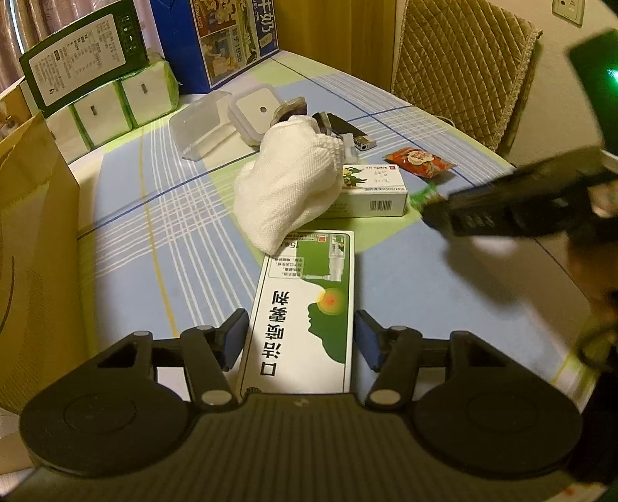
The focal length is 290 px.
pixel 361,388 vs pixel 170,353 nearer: Pixel 170,353
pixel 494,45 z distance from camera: 18.2 inches
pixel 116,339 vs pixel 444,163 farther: Pixel 444,163
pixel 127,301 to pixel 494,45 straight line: 34.0 inches
